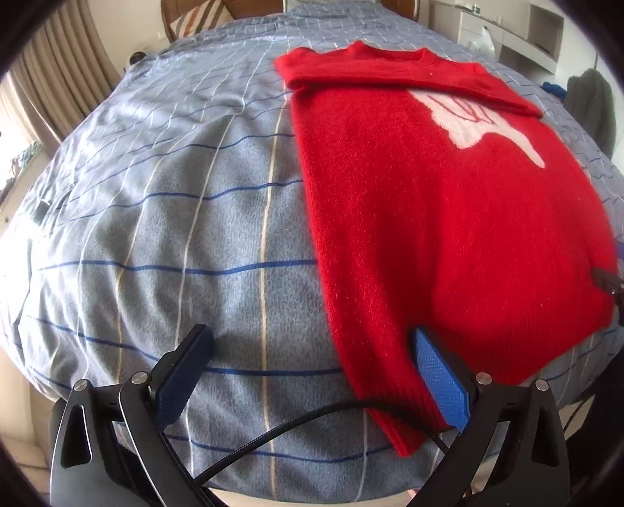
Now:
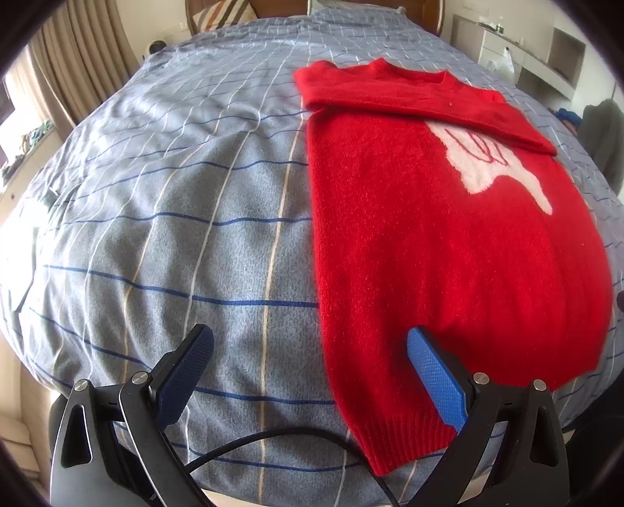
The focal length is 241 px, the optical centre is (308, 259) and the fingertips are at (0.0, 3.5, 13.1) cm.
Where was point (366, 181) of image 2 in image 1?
[354, 143]
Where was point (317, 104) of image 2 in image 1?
[298, 82]
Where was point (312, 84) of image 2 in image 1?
[292, 67]
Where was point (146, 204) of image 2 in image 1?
[135, 191]
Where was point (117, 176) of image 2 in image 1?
[106, 173]
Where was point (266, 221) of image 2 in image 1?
[257, 188]
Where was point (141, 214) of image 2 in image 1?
[132, 201]
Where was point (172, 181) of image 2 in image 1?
[160, 165]
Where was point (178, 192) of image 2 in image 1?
[167, 174]
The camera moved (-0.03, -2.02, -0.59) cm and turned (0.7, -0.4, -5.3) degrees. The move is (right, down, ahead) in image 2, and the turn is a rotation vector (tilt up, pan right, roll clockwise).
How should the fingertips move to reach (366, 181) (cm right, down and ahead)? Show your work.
Same point in image 1: (354, 143)
Lens distortion: too large to triangulate
Estimated depth ≈ 15.2 cm
Right of the camera ≈ 3.9 cm
Down from the camera ≈ -5.2 cm
Offset = (right, down, depth) − fingertips = (3.9, -5.2, 15.2) − (0.0, 3.5, 13.1) = (3.9, -8.7, 2.1) cm
Between the fingers? no
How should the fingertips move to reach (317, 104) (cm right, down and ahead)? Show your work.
Same point in image 1: (298, 82)
Lens distortion: too large to triangulate
Estimated depth ≈ 19.6 cm
Right of the camera ≈ 0.8 cm
Down from the camera ≈ -14.8 cm
Offset = (right, down, depth) − fingertips = (0.8, -14.8, 19.6) − (0.0, 3.5, 13.1) = (0.8, -18.3, 6.5) cm
Between the fingers? no
